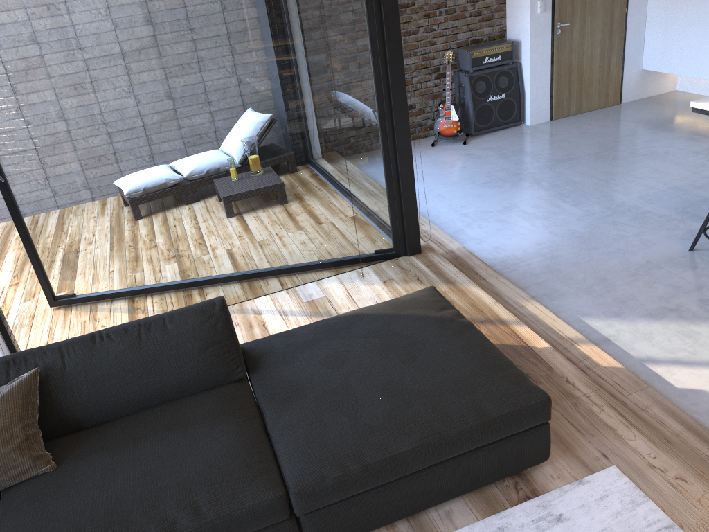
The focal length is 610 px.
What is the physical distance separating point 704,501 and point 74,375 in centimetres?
235

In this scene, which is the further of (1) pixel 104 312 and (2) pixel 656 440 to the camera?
(1) pixel 104 312

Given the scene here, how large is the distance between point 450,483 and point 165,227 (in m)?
2.62

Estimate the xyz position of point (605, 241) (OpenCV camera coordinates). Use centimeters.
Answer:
(180, -24, 439)

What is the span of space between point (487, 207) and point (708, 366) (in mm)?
2457

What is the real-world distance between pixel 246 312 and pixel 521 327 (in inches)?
64.4

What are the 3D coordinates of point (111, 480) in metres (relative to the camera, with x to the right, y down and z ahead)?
(-0.84, 0.71, 2.11)

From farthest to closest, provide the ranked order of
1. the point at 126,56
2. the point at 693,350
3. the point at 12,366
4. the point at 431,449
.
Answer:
1. the point at 126,56
2. the point at 693,350
3. the point at 12,366
4. the point at 431,449

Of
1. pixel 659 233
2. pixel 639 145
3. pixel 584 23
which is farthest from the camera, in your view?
pixel 584 23

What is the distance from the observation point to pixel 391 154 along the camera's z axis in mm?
3832

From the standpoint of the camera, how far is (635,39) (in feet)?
23.4

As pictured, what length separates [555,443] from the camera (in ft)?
8.20

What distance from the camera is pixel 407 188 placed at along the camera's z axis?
12.9 ft

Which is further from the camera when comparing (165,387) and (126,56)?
(126,56)

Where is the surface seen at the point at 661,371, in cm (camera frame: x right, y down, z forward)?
(155, 48, 310)

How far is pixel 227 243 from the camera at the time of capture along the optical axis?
4096 millimetres

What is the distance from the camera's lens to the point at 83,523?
196cm

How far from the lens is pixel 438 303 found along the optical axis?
2.88m

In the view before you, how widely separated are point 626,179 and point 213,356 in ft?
13.9

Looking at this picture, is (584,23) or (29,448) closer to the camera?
(29,448)

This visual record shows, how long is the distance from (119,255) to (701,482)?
351 centimetres

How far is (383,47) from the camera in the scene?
3541mm

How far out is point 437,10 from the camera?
6.69 meters
